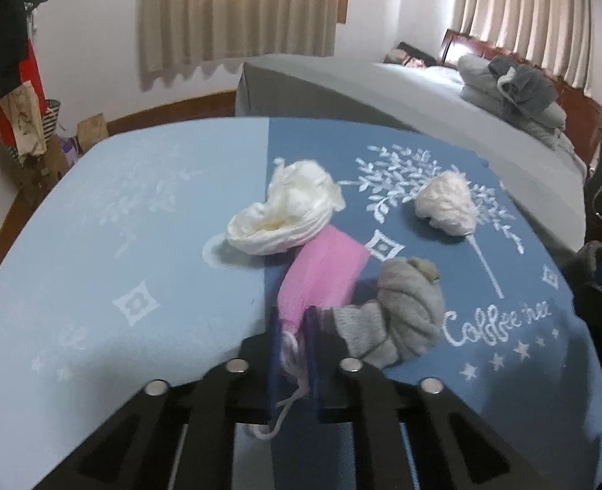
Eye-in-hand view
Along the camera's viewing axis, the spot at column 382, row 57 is 214 cm out.
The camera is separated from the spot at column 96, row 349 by 11 cm.
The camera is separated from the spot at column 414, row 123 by 61 cm.
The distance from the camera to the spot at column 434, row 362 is 12 cm.
